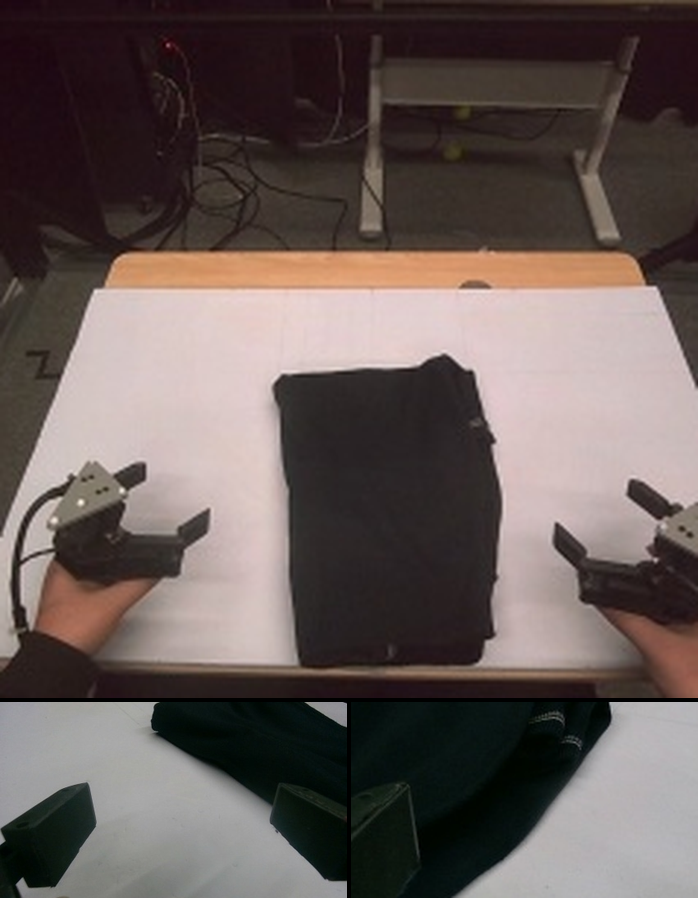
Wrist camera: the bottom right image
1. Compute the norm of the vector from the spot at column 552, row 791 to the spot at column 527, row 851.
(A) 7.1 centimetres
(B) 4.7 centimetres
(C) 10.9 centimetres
B
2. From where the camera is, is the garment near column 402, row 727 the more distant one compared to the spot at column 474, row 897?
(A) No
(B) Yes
B
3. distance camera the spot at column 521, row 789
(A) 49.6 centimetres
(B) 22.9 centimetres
B
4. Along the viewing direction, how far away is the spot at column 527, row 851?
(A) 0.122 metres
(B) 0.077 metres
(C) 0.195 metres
C
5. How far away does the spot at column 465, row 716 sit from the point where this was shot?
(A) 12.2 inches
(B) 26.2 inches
A
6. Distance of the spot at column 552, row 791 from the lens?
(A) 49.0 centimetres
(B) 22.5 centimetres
B
